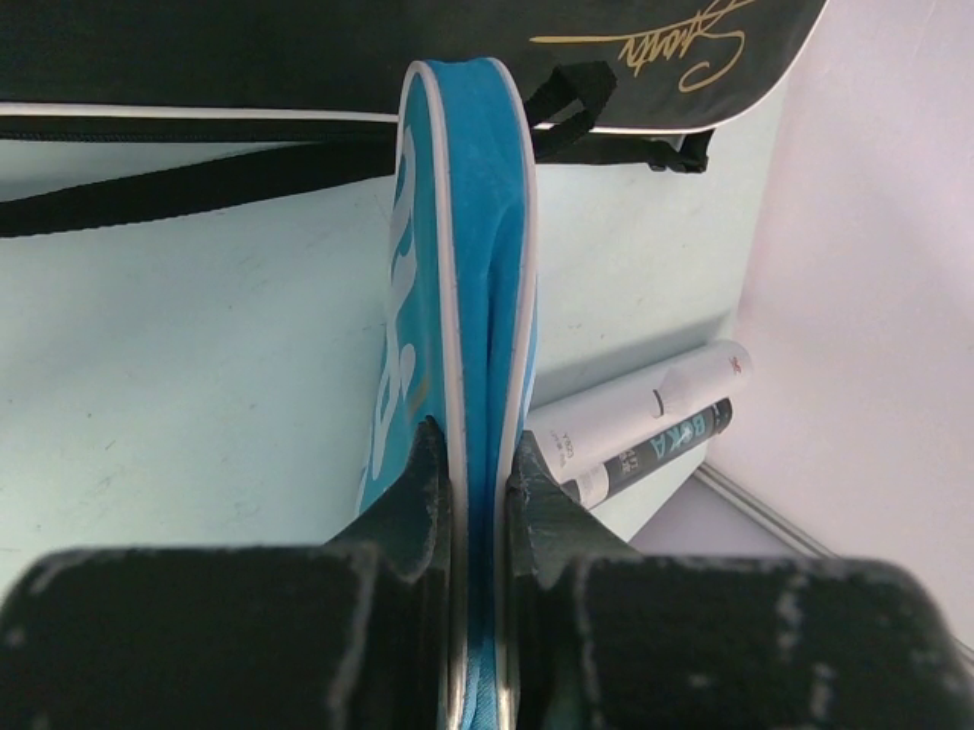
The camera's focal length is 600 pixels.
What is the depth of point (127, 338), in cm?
24.0
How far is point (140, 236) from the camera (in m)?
0.22
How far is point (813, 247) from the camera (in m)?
0.61
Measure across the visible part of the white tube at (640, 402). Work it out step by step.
Physical size ~ 6.3 cm
Endpoints: (630, 374), (653, 436)
Apparent size = sqrt((653 - 630)**2 + (436 - 374)**2) = 66 px
